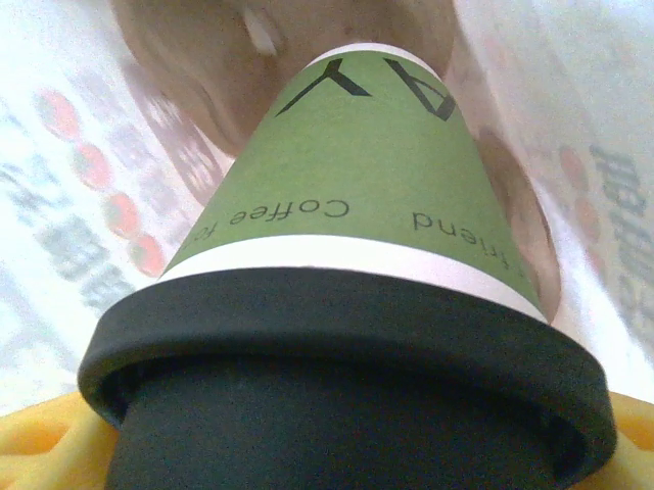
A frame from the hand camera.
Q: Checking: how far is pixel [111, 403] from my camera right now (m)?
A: About 0.065 metres.
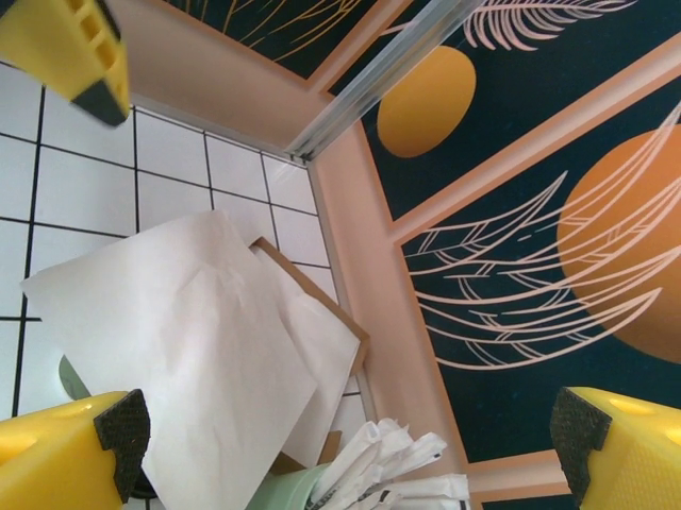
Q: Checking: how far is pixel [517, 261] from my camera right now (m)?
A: About 0.506 metres.
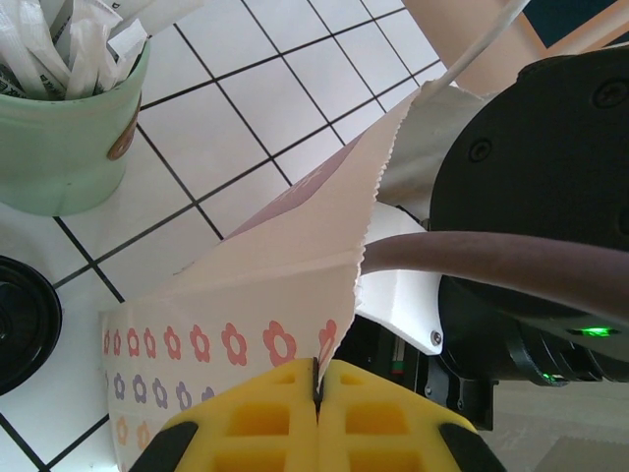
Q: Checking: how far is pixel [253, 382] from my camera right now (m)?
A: About 0.079 metres.
